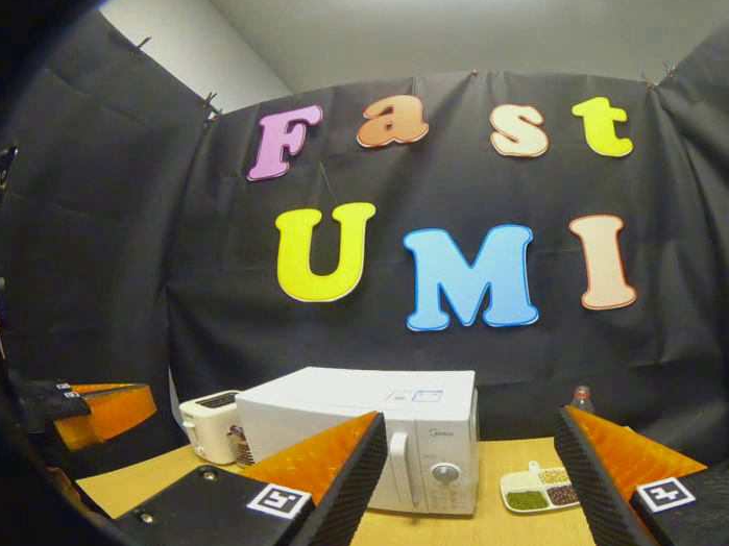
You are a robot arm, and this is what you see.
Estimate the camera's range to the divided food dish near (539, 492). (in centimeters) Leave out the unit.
40.9
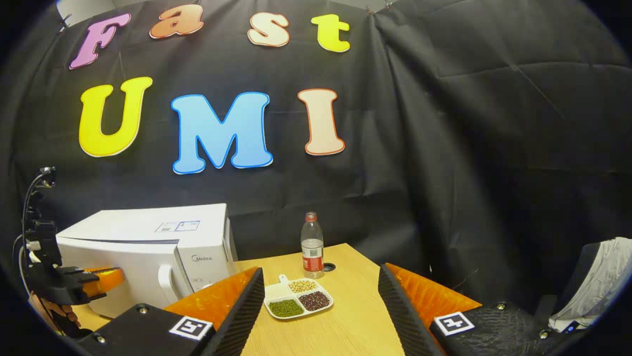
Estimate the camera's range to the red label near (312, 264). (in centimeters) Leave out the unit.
58.5
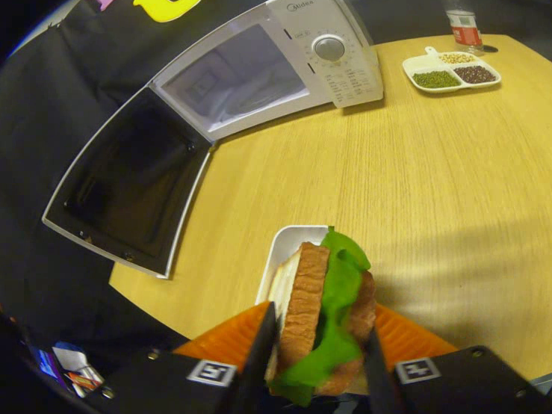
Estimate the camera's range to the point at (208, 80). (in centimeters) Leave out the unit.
38.2
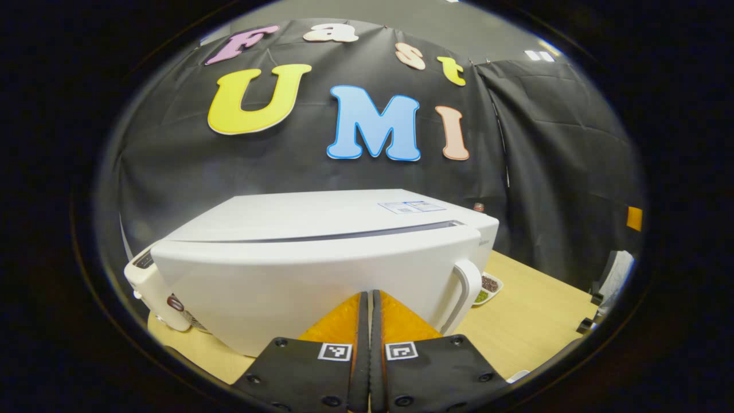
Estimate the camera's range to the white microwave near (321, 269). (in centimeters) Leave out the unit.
12.4
